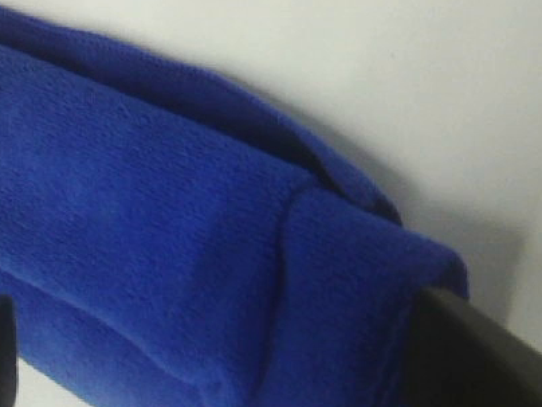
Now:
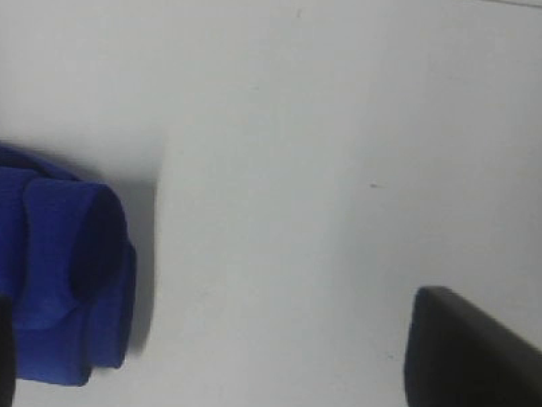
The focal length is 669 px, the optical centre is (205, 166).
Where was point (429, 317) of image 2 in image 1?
on the gripper
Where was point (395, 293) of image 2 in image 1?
out of view
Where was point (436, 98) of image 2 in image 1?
out of view
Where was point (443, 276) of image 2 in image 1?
out of view
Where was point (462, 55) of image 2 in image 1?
out of view
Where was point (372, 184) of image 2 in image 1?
out of view
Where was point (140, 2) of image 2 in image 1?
out of view
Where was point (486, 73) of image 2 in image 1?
out of view
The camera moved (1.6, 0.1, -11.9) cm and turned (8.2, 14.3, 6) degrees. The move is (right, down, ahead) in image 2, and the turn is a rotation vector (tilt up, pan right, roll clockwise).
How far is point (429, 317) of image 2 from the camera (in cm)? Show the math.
Same point in image 1: it moves with the camera, so can't triangulate
Depth by eye ≈ 10.8 cm
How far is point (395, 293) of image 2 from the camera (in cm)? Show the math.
Same point in image 1: out of view, so can't triangulate
Depth by eye ≈ 28.1 cm
